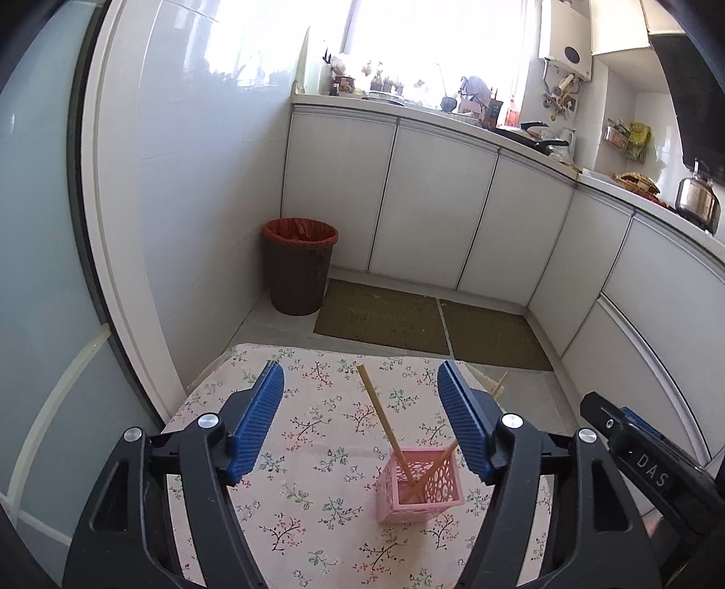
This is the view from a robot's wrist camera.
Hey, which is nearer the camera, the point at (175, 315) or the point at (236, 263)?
The point at (175, 315)
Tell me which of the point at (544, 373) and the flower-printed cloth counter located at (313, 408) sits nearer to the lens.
The flower-printed cloth counter located at (313, 408)
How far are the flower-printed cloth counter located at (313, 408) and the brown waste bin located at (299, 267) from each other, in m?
Approx. 0.575 meters
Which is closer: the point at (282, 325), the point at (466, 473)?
The point at (466, 473)
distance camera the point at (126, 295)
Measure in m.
Approx. 0.236 meters
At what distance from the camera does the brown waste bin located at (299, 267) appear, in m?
Approx. 0.902 meters
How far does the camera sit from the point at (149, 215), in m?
Approx. 0.373 meters
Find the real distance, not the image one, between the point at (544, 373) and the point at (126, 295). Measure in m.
Approx. 1.289 meters
